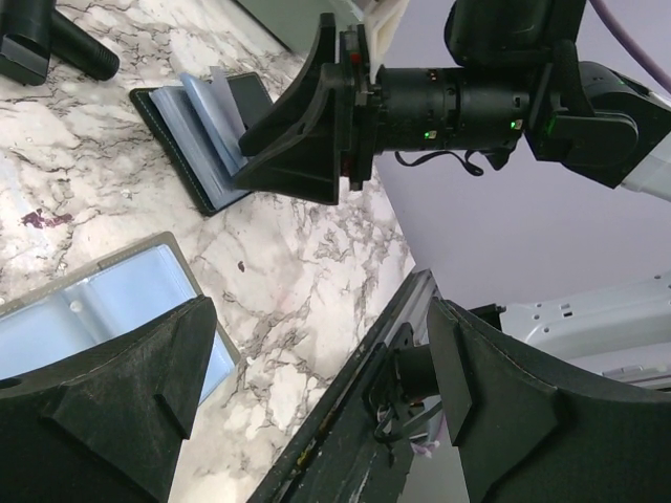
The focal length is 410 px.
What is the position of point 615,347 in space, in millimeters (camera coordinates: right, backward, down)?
(272, -399, 89)

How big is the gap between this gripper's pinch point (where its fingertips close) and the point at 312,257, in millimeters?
294

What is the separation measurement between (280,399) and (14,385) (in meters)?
0.272

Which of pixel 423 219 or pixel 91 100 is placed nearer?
pixel 91 100

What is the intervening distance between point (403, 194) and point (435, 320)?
638 millimetres

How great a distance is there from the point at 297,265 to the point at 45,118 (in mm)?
235

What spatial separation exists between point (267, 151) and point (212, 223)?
0.256ft

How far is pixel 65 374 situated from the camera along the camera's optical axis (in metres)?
0.079

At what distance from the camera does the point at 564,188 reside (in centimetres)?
66.3

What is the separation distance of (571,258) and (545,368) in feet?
2.300

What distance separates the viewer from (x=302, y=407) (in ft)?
1.142

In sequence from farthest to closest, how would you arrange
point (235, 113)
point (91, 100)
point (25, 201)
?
point (235, 113) > point (91, 100) > point (25, 201)

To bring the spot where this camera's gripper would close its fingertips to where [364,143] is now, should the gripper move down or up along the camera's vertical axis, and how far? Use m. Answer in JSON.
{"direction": "up", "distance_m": 0.093}

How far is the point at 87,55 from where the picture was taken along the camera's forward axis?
24.9 centimetres

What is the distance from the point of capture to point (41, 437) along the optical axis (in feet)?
0.206

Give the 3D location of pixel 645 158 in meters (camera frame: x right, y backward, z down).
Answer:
(0.206, -0.274, -0.066)

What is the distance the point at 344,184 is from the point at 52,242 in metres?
0.413

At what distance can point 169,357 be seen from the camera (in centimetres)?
10.9

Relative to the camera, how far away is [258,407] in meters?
0.303

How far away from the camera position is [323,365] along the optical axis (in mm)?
395

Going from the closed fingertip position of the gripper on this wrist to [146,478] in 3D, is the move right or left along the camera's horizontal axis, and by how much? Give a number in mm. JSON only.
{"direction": "left", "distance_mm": 39}

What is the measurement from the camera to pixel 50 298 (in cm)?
20.3

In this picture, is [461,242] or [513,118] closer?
[513,118]

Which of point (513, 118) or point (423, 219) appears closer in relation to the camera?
point (513, 118)

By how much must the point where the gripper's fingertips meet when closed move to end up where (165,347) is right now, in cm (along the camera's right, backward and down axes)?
(-3.9, 4.2, 0.5)

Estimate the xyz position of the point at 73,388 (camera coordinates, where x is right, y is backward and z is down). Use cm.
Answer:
(-4.6, -7.1, 2.3)

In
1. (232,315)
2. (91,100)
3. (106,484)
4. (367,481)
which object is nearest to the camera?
(106,484)
